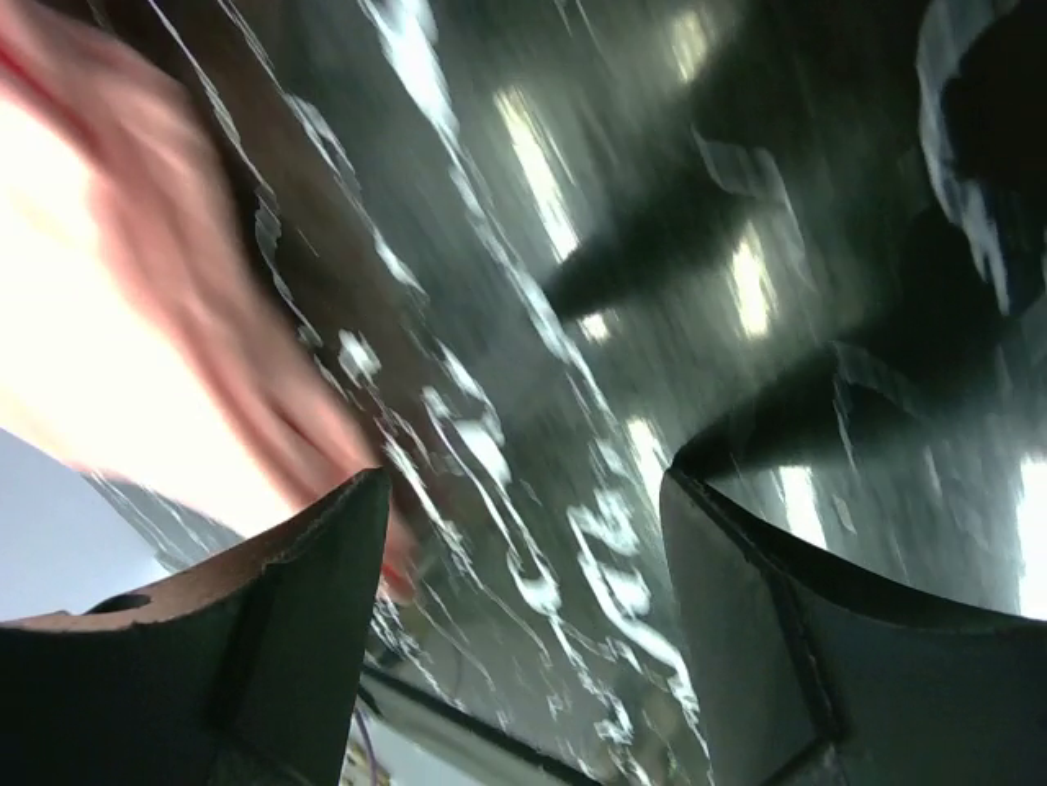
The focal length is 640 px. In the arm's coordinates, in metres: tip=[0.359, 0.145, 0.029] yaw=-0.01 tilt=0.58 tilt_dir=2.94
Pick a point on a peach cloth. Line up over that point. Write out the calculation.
Peach cloth: at (154, 372)
Going straight down, the gripper lands at: (565, 431)
Offset right in the image ≈ -0.118 m
Offset up in the image ≈ -0.006 m (measured in the arm's xy plane; from this camera angle, the point appears above the landing spot)
Image right, in the arm's axes = (cos(yaw), sin(yaw)) = (cos(-0.01), sin(-0.01)) = (1.000, -0.010)
Image up, in the arm's axes = (-sin(yaw), cos(yaw)) = (0.010, 1.000)
Move = offset right × image right + offset up × image up = -0.118 × (1.000, -0.010) + (-0.006) × (0.010, 1.000) = (-0.118, -0.005) m
New position = tip + move = (0.359, 0.145) + (-0.118, -0.005) = (0.241, 0.140) m
Distance to move = √((-0.118)² + (-0.005)²) = 0.118 m
Already lined up (within 0.02 m)? 0.118 ≥ 0.02, so no
